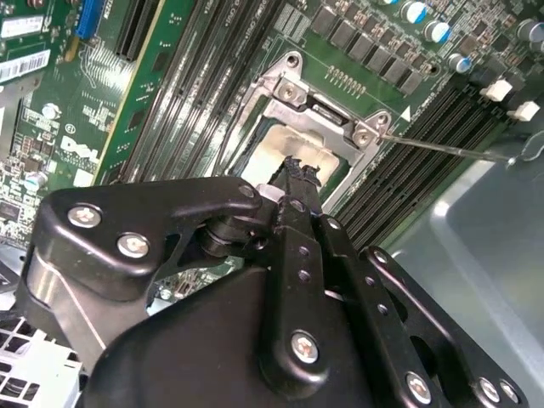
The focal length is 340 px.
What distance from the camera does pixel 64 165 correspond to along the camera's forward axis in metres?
0.187

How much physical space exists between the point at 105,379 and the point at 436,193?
198mm

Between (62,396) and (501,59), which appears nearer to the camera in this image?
(501,59)

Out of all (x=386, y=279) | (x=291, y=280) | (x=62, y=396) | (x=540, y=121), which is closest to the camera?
(x=291, y=280)

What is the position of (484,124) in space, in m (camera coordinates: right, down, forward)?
(0.112, -0.041, 0.176)

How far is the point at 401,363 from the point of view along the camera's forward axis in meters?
0.069

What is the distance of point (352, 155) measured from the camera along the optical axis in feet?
0.587

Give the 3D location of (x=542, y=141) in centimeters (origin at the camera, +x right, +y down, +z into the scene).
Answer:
(13.1, -2.9, 16.1)

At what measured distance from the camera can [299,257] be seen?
0.088 meters

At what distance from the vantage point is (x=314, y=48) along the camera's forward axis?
156mm

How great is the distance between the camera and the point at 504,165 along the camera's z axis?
0.180m

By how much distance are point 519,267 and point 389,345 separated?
11.5 centimetres

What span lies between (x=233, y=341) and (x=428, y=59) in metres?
0.158

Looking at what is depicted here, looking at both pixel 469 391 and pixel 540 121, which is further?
pixel 540 121

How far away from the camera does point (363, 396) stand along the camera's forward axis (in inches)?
2.60

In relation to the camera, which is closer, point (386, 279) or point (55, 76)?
point (386, 279)

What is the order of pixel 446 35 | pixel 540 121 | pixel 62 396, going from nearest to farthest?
pixel 446 35 < pixel 540 121 < pixel 62 396

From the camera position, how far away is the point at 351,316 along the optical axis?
8.5 cm

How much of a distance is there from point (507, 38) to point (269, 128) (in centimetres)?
11.9

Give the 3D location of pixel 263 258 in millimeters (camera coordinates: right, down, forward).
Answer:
(-2, 17, 103)

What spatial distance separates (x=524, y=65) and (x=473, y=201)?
0.072 meters

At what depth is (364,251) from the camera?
0.121 m

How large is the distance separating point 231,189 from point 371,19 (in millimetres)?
105
